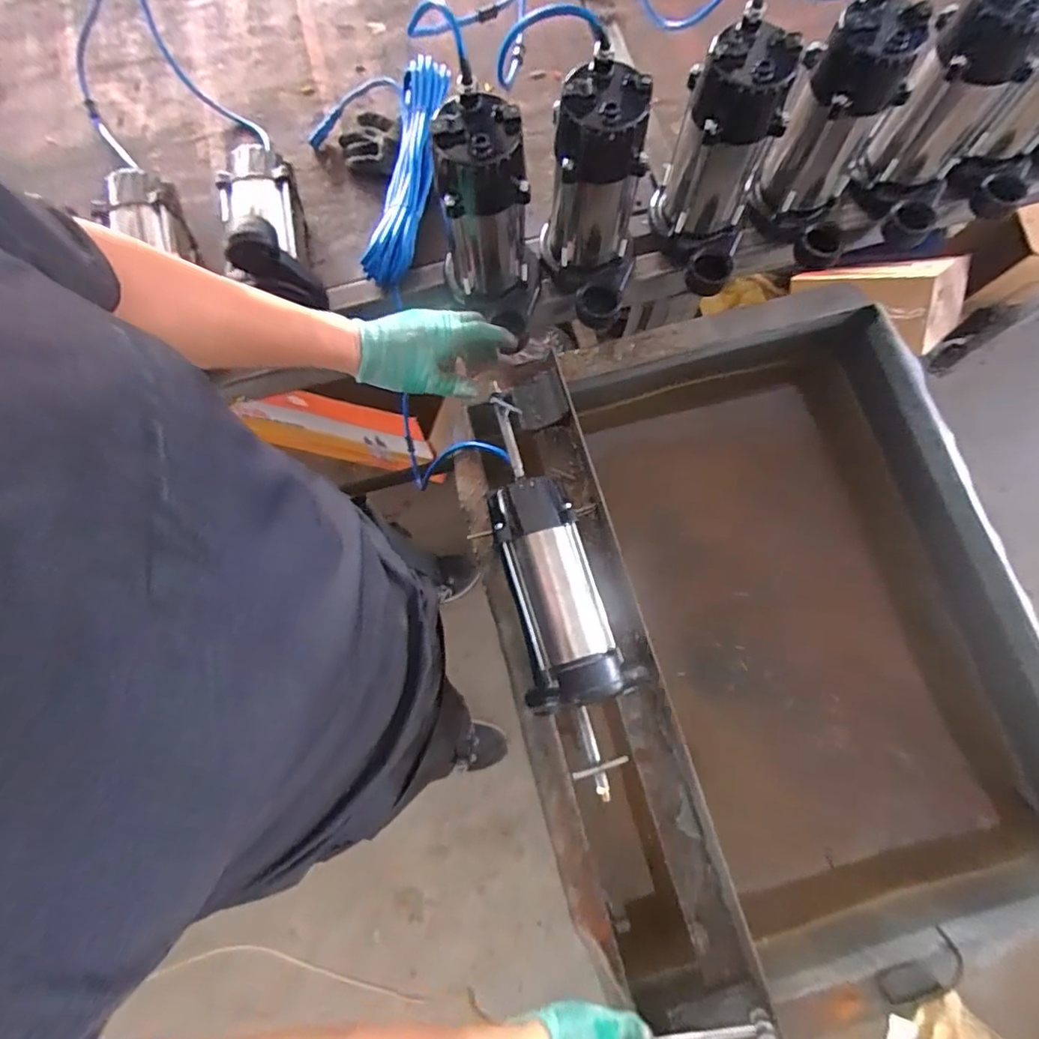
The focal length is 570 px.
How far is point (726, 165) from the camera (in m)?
0.596
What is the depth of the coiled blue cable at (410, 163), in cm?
75.8
